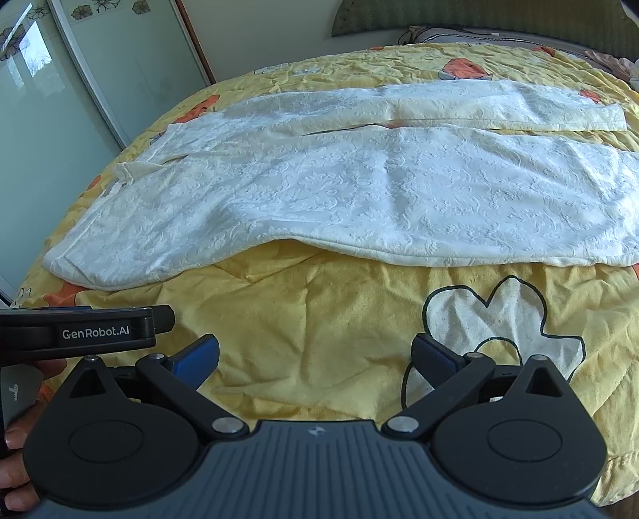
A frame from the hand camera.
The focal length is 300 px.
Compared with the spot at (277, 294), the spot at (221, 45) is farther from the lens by 1.066m.
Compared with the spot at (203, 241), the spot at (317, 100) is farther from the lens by 0.150m.
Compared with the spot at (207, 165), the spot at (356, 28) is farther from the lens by 0.770m.
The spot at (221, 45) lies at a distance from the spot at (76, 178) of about 1.099m.
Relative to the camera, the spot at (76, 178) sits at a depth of 0.749m.
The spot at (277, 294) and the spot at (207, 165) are 0.226m apart.
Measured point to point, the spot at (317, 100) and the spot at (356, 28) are 1.218m apart.
